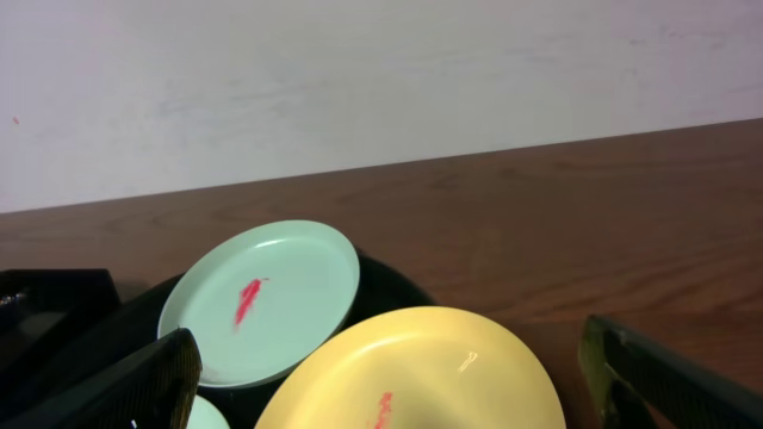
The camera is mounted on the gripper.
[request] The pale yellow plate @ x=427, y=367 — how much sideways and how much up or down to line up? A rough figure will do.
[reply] right: 0.03m, down: 0.13m
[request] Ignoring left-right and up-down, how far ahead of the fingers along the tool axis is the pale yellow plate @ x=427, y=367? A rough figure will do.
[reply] 0.12m
